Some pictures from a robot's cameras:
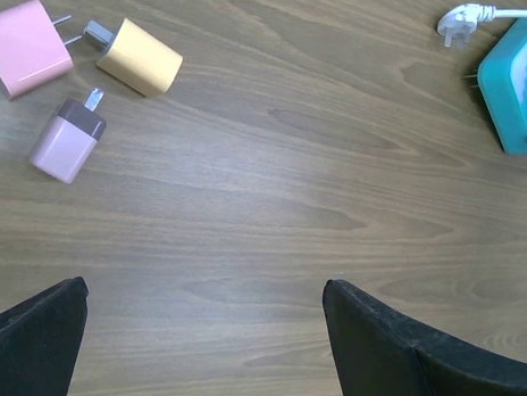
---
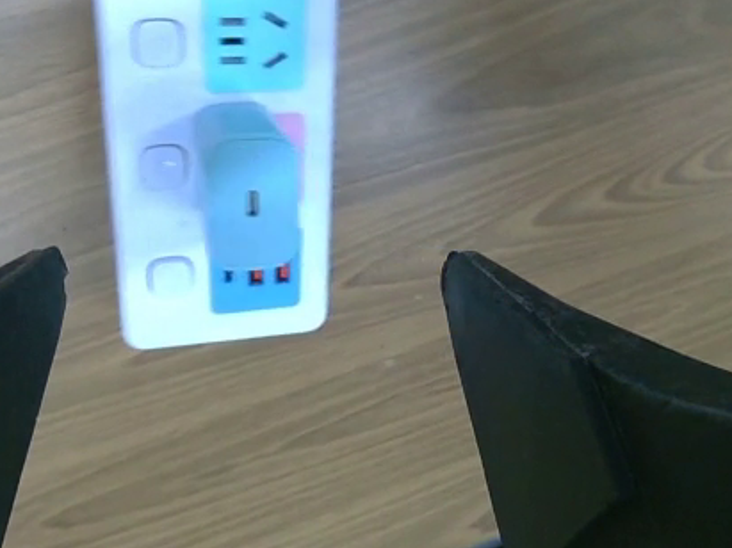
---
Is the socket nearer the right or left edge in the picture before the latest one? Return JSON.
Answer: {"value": "right"}
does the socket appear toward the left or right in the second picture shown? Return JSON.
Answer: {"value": "left"}
